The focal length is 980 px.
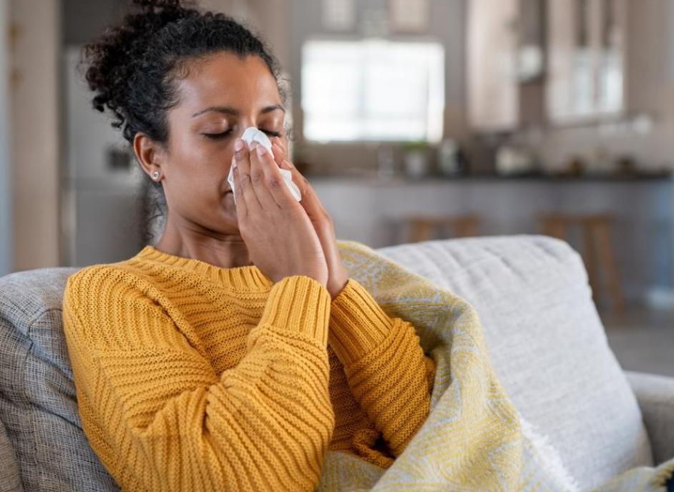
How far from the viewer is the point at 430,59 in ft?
31.4

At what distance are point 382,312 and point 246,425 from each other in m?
0.30

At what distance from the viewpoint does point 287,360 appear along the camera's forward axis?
3.45 ft

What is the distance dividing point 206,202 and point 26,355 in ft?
1.00

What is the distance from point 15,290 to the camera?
48.8 inches

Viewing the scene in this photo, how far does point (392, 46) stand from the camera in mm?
9502

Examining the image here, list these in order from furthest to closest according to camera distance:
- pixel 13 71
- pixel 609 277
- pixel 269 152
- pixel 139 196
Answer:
pixel 13 71 > pixel 609 277 > pixel 139 196 > pixel 269 152

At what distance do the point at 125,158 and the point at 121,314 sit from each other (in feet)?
23.7

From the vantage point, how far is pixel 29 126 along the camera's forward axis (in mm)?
8120

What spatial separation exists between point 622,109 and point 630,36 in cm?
50

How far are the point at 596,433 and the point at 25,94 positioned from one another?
7294 mm

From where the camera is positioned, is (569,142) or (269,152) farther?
(569,142)

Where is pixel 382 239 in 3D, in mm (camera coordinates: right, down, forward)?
(310, -46, 6695)

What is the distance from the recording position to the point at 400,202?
265 inches

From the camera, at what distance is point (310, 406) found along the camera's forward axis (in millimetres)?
1042

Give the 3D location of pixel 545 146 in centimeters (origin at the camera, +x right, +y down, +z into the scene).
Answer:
(182, -87, 860)

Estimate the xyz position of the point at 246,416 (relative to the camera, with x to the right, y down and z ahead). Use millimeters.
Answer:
(-94, 178, 1012)

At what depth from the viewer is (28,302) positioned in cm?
122

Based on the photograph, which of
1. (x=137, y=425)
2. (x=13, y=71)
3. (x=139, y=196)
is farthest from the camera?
(x=13, y=71)

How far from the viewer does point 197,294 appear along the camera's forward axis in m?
1.25

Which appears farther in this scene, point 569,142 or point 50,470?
point 569,142

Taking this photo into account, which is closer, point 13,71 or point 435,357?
point 435,357

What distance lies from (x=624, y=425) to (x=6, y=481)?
3.47 ft
